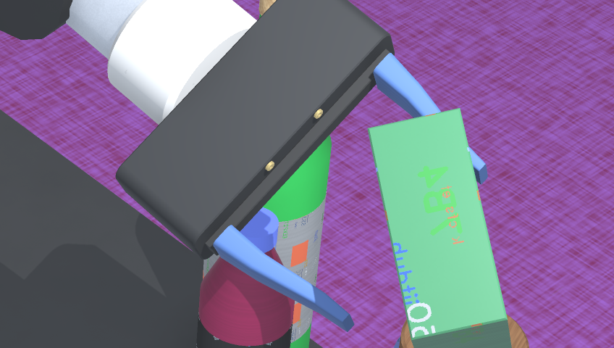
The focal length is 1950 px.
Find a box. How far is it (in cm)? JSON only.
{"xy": [439, 233], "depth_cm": 82.0}
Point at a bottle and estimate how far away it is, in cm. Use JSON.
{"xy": [245, 299], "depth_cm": 118.3}
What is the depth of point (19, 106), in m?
2.866
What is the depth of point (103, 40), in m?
0.949
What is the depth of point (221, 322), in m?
1.191
